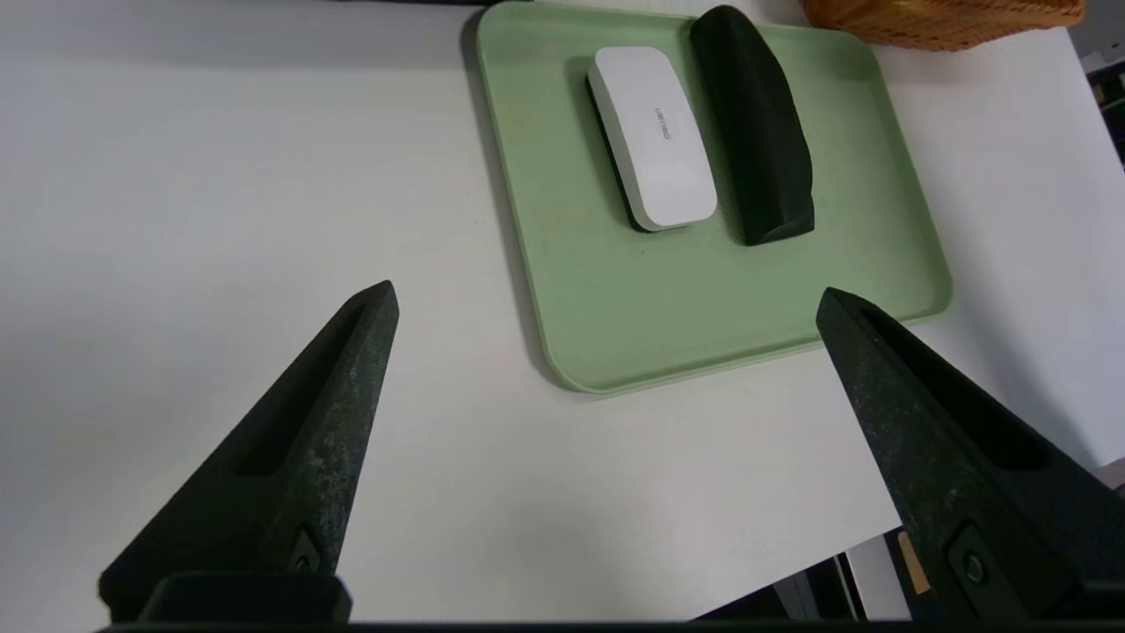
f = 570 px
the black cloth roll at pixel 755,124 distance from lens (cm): 40.1
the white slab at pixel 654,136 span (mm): 129
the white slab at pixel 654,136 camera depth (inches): 14.4
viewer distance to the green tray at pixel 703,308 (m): 0.389
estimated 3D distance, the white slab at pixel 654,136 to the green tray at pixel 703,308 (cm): 11.9
